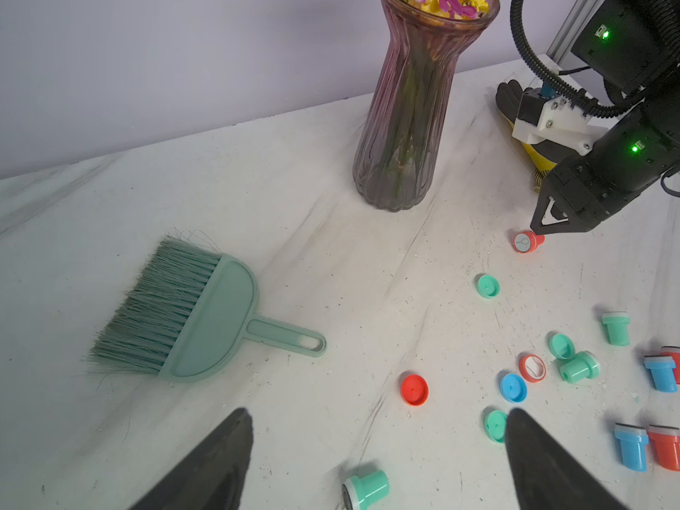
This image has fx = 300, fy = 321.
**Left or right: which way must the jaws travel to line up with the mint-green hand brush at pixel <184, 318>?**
left

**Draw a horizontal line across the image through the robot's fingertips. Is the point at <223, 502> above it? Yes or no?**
No.

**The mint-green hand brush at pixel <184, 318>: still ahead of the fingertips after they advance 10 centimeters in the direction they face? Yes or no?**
Yes.

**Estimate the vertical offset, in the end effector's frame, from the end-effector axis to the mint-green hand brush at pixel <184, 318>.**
Down: 9.3 centimeters.

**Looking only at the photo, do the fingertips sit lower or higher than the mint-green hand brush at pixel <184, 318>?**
Lower.

